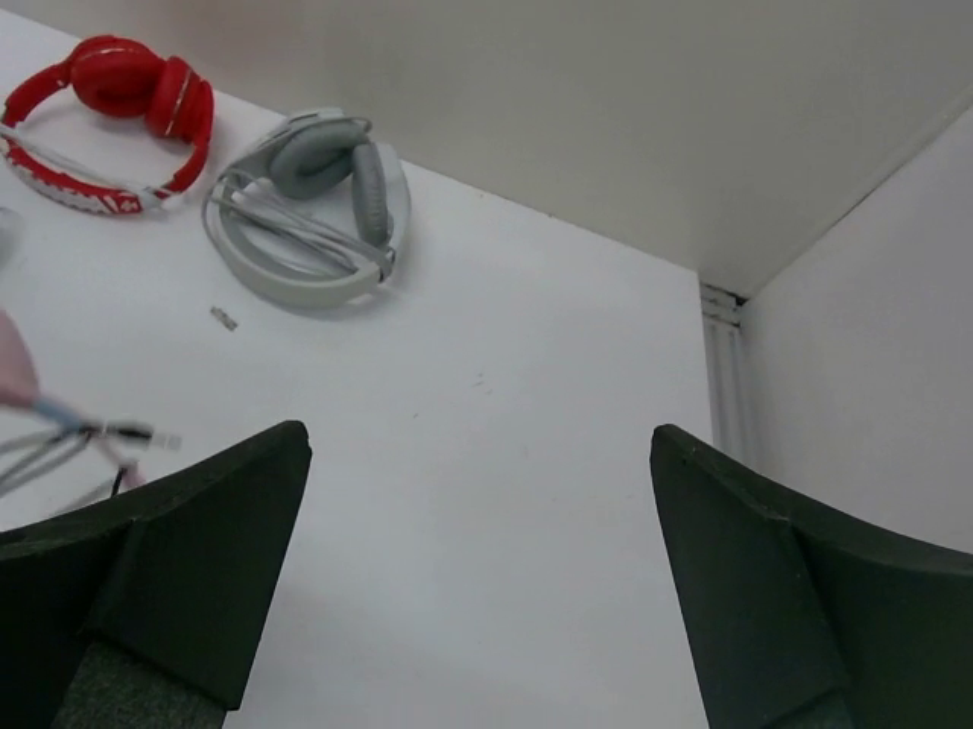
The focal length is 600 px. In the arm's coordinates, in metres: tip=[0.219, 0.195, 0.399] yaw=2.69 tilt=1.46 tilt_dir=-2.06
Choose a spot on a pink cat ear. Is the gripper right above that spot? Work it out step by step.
Pink cat ear: at (19, 375)
Where the gripper would land: (332, 645)
Error right in the image ≈ -0.178 m
Error up in the image ≈ 0.079 m
Image right, in the arm's axes = (cos(yaw), sin(yaw)) = (cos(2.69), sin(2.69)) = (-0.900, 0.436)
Image up, in the arm's axes = (-sin(yaw), cos(yaw)) = (-0.436, -0.900)
Move = error right × image right + error up × image up = -0.178 × (-0.900, 0.436) + 0.079 × (-0.436, -0.900) = (0.126, -0.149) m
New position = tip + move = (0.219, 0.195) + (0.126, -0.149) = (0.345, 0.046) m
Length of the move = √(0.126² + (-0.149)²) = 0.195 m
Lined up (within 0.02 m)? 0.195 ≥ 0.02, so no
